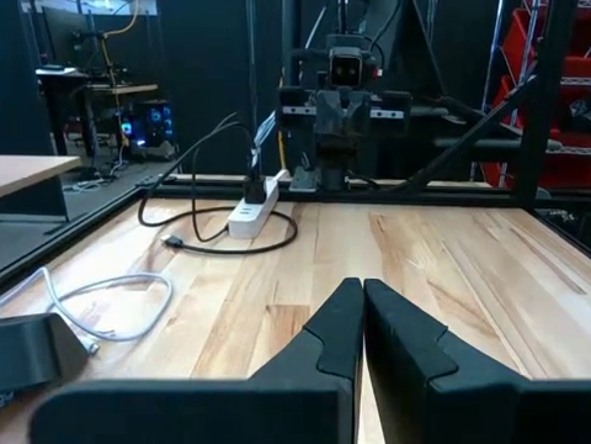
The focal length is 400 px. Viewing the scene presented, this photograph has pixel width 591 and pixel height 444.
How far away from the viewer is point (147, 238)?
0.601 meters

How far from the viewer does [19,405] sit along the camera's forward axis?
1.014 feet

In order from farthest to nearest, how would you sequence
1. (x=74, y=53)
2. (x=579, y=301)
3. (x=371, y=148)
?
(x=74, y=53), (x=371, y=148), (x=579, y=301)

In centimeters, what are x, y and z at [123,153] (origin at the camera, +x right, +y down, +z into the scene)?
(-196.6, -78.5, 474.7)

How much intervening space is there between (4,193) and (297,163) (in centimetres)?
74.8

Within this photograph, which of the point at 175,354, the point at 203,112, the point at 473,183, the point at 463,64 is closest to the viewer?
the point at 175,354

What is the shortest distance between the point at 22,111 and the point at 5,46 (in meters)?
0.407

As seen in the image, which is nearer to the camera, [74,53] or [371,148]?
[371,148]

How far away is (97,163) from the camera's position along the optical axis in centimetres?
420.2

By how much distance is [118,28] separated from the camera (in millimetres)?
3848

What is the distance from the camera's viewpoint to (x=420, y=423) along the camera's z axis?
59 mm

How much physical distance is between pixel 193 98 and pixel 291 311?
2.438 metres

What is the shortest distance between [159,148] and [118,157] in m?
0.448

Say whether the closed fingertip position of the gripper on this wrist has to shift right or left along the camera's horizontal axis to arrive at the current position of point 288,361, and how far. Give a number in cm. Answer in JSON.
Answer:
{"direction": "left", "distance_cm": 2.0}

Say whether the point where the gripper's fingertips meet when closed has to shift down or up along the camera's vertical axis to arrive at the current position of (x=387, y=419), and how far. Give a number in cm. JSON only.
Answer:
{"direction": "down", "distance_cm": 2.1}

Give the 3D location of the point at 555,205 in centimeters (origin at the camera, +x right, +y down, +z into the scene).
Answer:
(49.7, -3.2, 72.1)

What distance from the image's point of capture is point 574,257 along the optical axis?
0.532 metres

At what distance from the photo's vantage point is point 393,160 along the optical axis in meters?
1.135

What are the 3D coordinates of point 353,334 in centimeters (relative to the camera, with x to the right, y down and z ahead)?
(1.1, 2.0, 7.2)

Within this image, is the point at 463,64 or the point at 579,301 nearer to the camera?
the point at 579,301

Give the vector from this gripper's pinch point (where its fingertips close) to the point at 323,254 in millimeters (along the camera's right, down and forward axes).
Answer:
(20, 25, 439)

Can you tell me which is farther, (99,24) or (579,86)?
(99,24)

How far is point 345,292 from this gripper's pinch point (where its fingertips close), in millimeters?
16

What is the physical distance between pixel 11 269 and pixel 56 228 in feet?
9.193

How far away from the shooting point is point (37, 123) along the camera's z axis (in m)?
2.898

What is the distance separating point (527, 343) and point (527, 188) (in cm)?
44.9

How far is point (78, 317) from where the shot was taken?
0.413m
